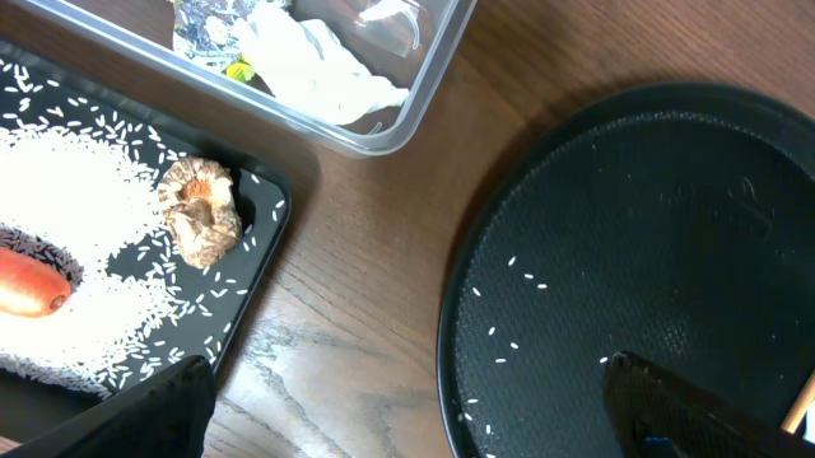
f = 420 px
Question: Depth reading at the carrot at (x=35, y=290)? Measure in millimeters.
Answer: 230

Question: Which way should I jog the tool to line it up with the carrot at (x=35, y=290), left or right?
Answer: left

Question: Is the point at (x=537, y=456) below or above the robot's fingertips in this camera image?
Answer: below

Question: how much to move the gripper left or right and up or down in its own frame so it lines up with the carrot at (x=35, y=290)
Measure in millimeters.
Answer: left 211, down 60

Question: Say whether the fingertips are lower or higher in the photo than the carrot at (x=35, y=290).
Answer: lower

